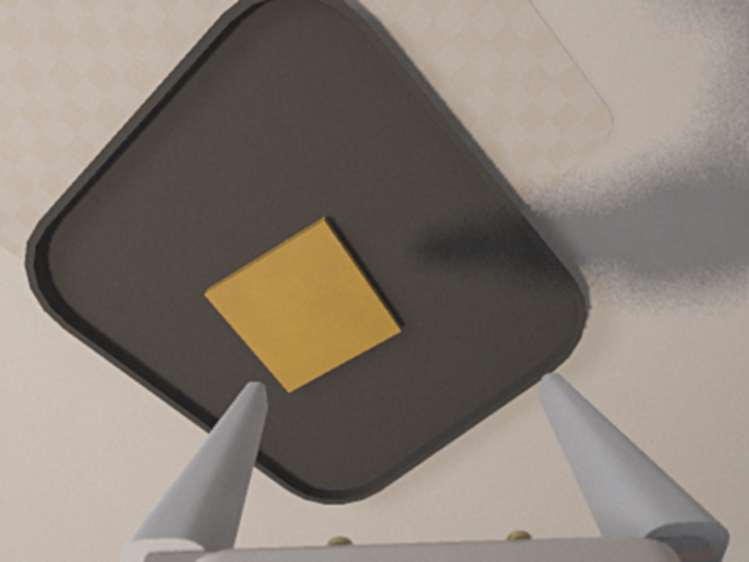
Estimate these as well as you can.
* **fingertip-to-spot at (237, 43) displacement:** left: 2.6 inches, then up: 4.0 inches, then forward: 4.5 inches
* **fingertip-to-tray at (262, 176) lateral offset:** left: 2.4 inches
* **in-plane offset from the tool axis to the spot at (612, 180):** right: 4.5 inches, then up: 1.5 inches
